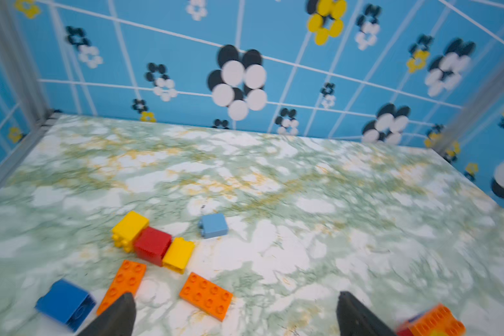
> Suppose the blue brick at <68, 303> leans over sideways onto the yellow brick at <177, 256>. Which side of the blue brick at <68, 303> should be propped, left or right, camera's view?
right
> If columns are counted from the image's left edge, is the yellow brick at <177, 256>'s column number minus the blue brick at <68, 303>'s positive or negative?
positive
